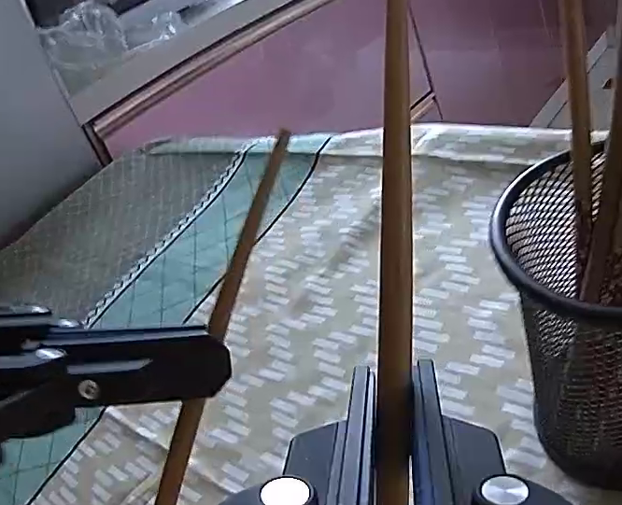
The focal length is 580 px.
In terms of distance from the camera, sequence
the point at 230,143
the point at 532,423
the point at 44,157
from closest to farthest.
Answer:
the point at 532,423 < the point at 230,143 < the point at 44,157

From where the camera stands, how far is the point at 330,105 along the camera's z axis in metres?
1.023

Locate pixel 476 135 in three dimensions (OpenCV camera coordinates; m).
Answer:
(0.112, -0.080, 0.376)

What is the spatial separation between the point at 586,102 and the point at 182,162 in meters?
0.439

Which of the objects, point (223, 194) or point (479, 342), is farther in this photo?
point (223, 194)

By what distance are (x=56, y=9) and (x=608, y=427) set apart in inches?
37.52

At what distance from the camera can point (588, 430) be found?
166 mm

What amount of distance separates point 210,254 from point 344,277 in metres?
0.120

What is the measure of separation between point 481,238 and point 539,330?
0.163 metres

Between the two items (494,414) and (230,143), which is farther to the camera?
(230,143)

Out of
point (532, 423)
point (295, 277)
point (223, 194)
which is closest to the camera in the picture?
point (532, 423)

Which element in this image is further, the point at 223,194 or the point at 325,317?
the point at 223,194

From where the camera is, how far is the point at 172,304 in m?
0.378

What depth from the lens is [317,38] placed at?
96.8cm

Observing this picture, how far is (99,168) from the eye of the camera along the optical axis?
0.653 metres

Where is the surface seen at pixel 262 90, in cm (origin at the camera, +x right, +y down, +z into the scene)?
(-8.2, -26.2, 90.7)

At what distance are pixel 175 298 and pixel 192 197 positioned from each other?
0.451ft

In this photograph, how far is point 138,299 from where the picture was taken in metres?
0.400

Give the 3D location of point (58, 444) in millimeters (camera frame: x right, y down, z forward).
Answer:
(-154, 113, 307)

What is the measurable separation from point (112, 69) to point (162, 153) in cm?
22.6

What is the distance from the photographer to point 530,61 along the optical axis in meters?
1.602

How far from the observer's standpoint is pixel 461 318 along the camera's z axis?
0.276 meters

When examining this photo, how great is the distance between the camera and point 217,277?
0.383 metres
